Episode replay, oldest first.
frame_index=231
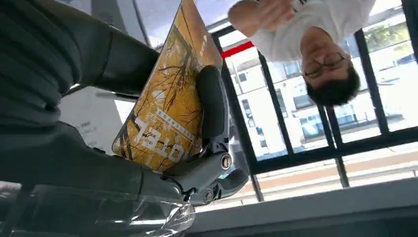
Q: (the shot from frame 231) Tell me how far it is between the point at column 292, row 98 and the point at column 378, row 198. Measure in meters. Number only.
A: 1.72
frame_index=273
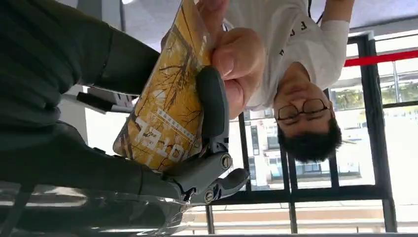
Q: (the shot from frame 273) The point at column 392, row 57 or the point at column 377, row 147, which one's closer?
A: point at column 392, row 57
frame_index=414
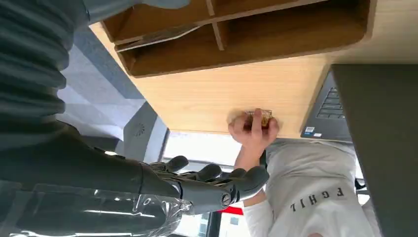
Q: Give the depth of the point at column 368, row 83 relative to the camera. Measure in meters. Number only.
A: 0.28
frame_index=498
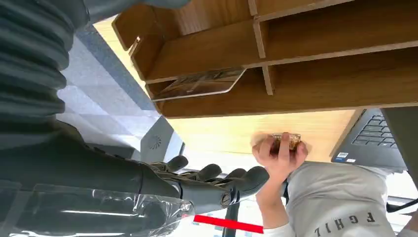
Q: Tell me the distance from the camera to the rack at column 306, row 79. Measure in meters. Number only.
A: 0.15
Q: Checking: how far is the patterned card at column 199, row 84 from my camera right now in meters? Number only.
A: 0.14
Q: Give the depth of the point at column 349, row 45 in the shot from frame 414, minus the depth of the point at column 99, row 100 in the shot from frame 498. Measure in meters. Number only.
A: -2.01
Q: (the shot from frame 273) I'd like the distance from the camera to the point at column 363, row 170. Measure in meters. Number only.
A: 2.99
